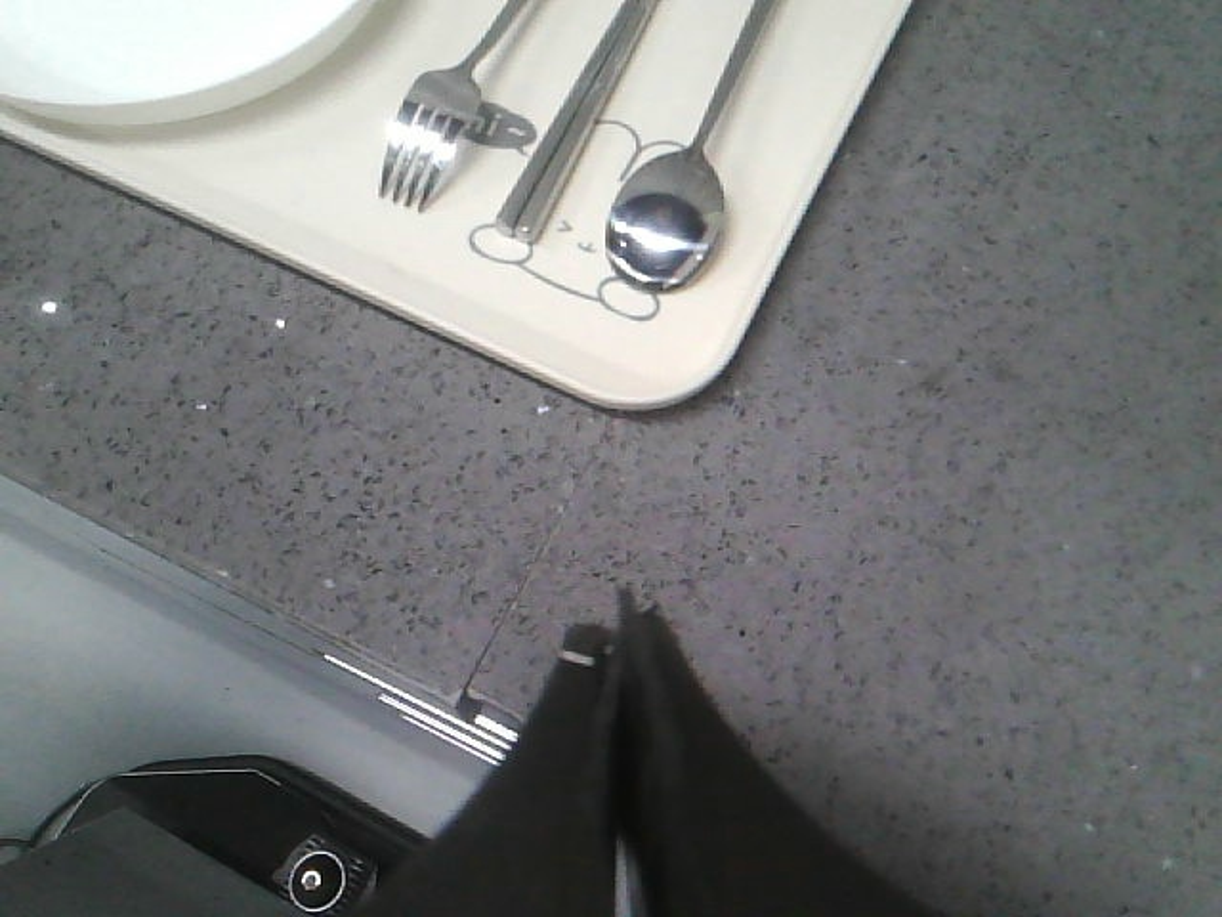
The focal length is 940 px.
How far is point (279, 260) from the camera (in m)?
0.302
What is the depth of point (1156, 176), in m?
0.326
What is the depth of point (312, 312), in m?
0.300
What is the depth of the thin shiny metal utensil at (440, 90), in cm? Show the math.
Actual size ≈ 2.3 cm
Opposite edges: (416, 78), (477, 110)
Size in pixels = √((477 - 416)² + (110 - 78)²) = 69 px
Distance = focal length × actual size / size in pixels = 940 × 2.3 / 69 = 31.3 cm
